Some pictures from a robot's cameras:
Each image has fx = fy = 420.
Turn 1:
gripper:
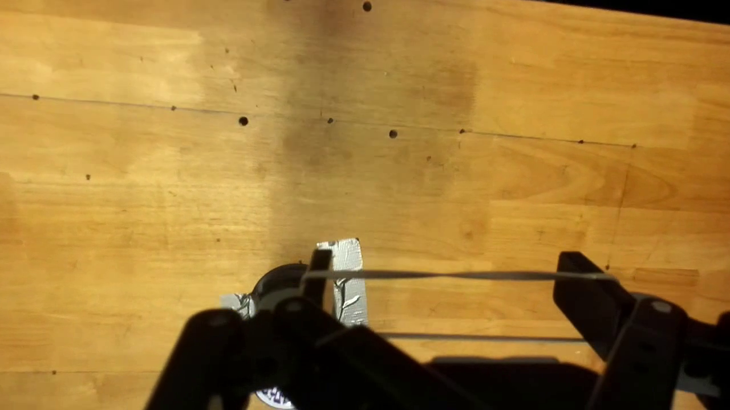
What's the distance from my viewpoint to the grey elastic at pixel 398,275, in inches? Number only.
19.3
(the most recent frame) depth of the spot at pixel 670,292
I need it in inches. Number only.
21.7
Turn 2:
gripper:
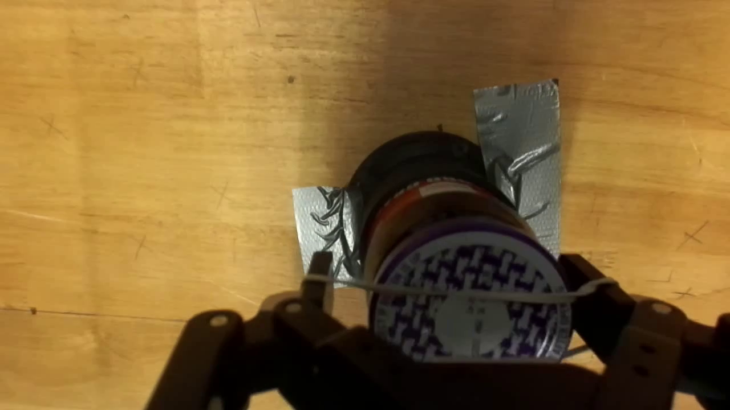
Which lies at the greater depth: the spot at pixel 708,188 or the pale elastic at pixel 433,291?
spot at pixel 708,188
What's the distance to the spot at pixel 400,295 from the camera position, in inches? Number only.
5.4
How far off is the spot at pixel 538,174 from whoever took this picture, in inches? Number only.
9.7
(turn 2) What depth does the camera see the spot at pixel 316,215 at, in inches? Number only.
10.3
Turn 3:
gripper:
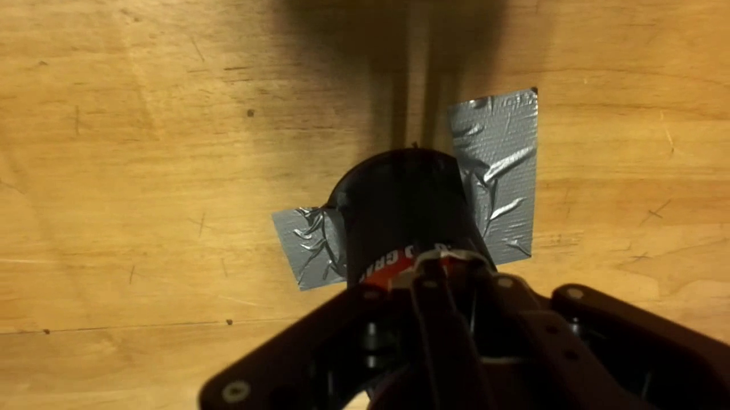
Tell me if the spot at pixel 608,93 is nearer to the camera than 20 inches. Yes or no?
yes
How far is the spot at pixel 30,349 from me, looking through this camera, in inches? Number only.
12.7
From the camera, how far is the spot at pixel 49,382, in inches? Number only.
13.6
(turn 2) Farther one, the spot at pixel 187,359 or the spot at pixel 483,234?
spot at pixel 483,234
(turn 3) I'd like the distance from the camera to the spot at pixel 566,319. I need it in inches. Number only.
4.5
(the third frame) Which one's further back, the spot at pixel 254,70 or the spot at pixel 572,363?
spot at pixel 254,70
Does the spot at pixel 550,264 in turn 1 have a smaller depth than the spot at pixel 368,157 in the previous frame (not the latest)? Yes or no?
no
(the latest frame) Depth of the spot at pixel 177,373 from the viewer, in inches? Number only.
13.7
